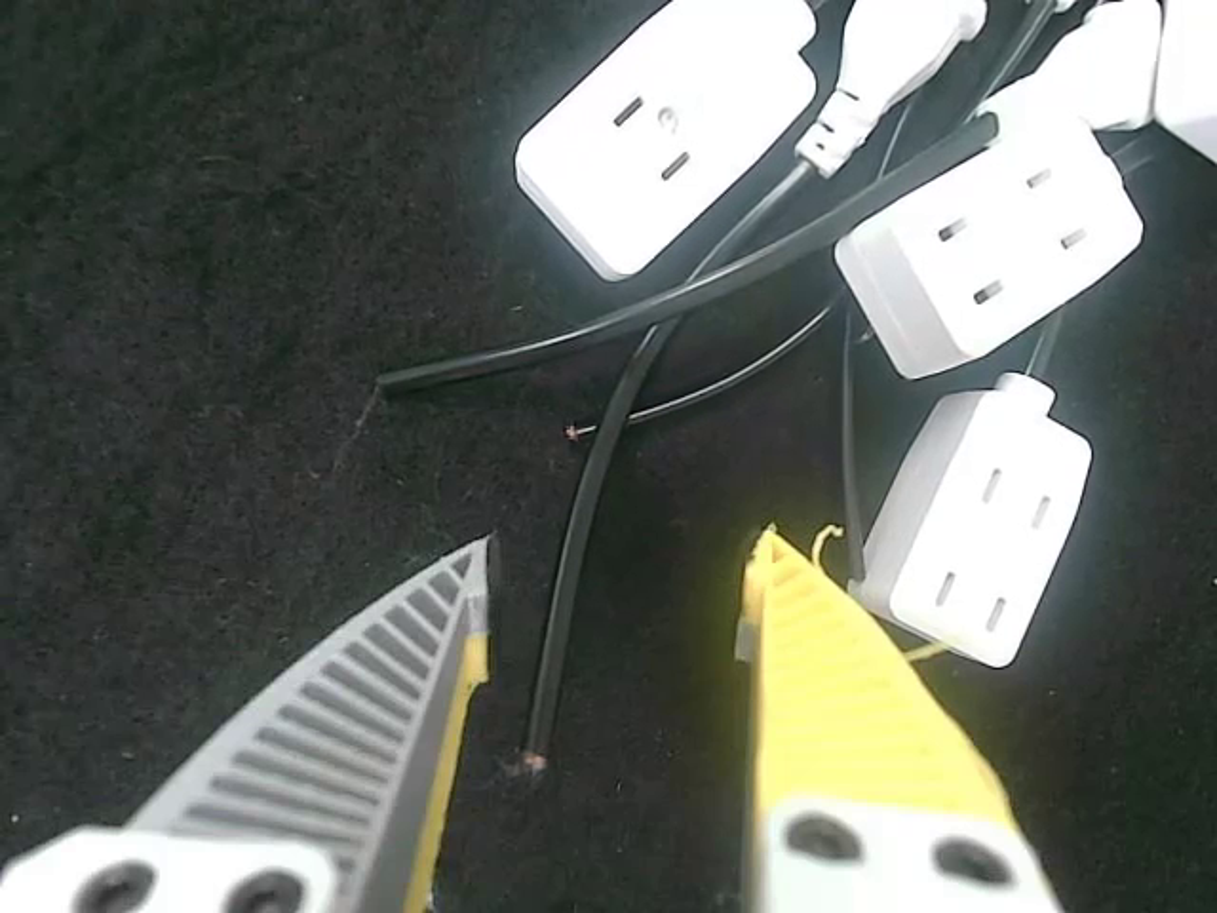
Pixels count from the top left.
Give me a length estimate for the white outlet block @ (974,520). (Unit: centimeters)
around 5.2 cm
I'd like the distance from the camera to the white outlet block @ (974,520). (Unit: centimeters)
It's about 15.8 cm away.
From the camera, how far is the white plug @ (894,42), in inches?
It's 6.2 in away.
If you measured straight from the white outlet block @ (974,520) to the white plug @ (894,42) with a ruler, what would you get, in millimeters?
Around 87 mm, point to point.
